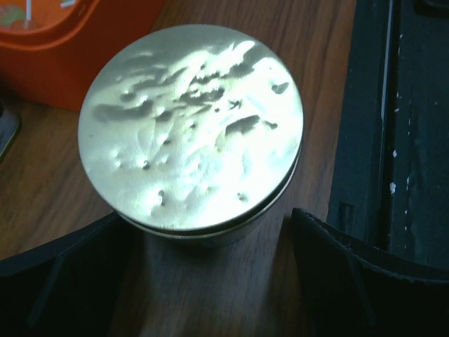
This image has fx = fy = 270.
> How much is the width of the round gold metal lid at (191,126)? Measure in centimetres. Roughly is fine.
8cm
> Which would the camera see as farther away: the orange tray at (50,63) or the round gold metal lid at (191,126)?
The orange tray
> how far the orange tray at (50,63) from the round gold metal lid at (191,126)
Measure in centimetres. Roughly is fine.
10cm
